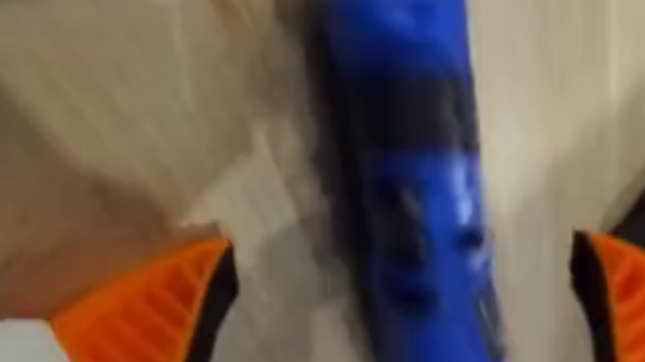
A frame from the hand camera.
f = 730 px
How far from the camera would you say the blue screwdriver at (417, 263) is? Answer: 8.2 inches
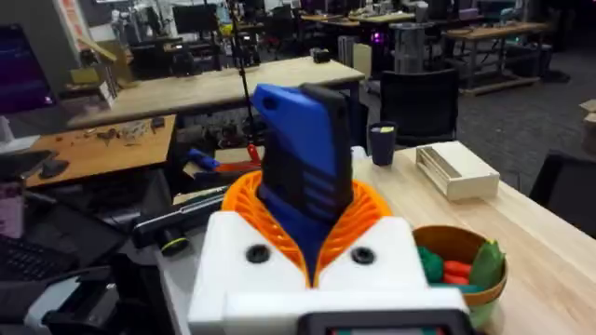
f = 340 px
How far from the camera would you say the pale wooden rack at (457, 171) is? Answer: 31.3 inches
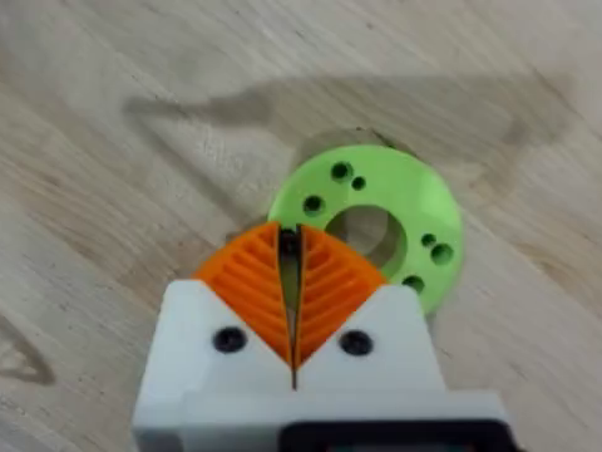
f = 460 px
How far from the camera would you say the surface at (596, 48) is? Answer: 8.3 inches
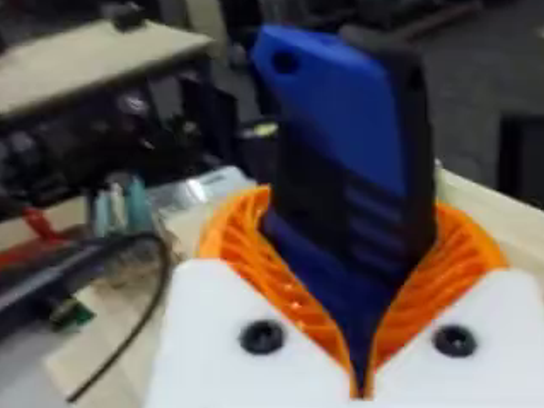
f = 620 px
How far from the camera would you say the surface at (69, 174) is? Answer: 89.3 inches
